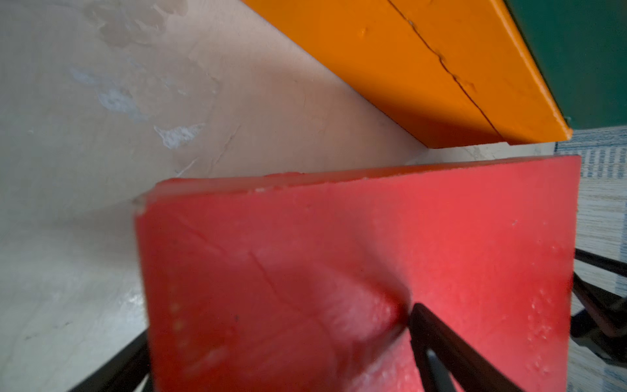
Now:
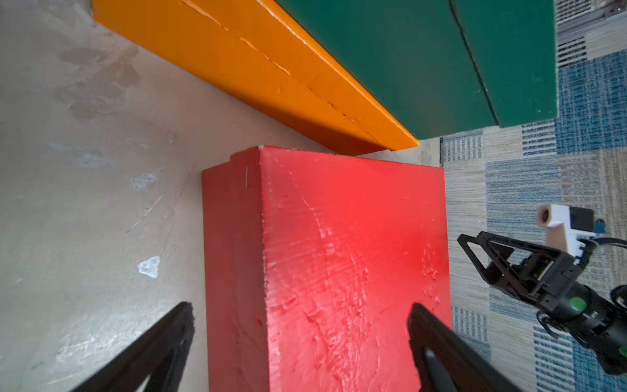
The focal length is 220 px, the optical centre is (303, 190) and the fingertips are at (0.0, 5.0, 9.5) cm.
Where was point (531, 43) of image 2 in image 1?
out of view
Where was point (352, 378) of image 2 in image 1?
out of view
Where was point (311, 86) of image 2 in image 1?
[416, 22]
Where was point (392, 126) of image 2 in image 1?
[535, 98]
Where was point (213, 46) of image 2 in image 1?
out of view
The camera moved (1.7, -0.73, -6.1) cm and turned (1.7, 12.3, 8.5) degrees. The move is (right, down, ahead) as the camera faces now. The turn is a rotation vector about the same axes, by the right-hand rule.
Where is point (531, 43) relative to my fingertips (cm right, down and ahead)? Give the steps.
Same point in image 1: out of view, so can't triangulate
Depth by eye ≈ 13.6 cm
Right of the camera ≈ 14.2 cm
Down from the camera ≈ -8.5 cm
Offset = (right, down, depth) - fingertips = (14.2, -8.5, 13.6) - (0.0, 5.0, 9.5) = (14.2, -13.5, 4.1) cm
Between the fingers? no
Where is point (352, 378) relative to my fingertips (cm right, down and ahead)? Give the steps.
Same point in image 1: out of view, so can't triangulate
Depth by eye ≈ 17.6 cm
Right of the camera ≈ 4.0 cm
Down from the camera ≈ 14.2 cm
Offset = (right, down, depth) - fingertips = (4.0, 14.2, 17.6) - (0.0, 5.0, 9.5) = (4.0, 9.2, 8.1) cm
Between the fingers? no
